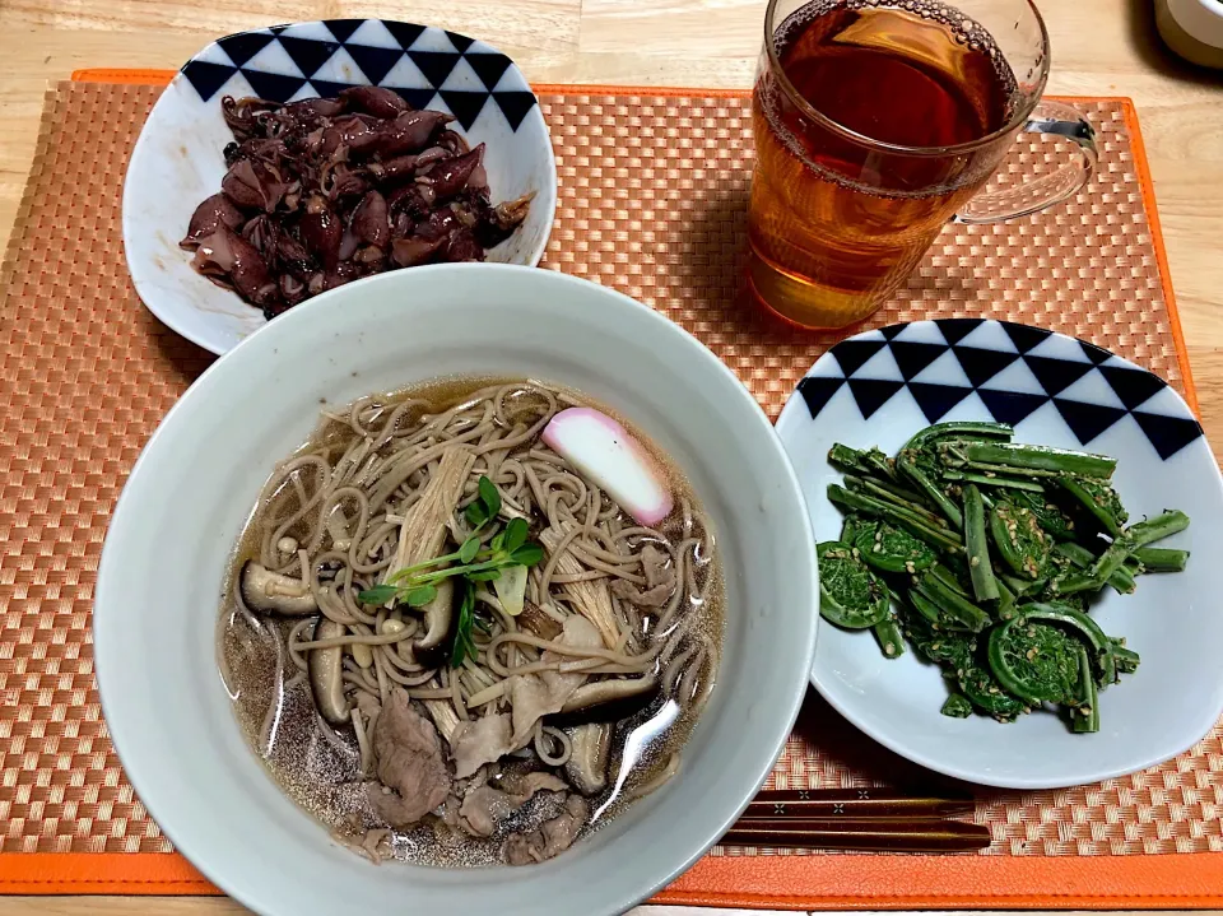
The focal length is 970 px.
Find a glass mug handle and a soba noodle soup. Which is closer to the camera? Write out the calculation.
Glass mug handle: pixel (1046, 182), depth ≈ 34.3 cm
Soba noodle soup: pixel (466, 628), depth ≈ 28.4 cm
Depths: 28.4 < 34.3
Closer: soba noodle soup
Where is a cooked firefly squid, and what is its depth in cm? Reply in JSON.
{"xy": [340, 198], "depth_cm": 36.3}
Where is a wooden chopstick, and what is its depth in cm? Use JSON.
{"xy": [861, 836], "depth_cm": 30.5}
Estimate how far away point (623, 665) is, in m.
0.293
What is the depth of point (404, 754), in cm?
27.9
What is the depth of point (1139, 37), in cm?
44.0
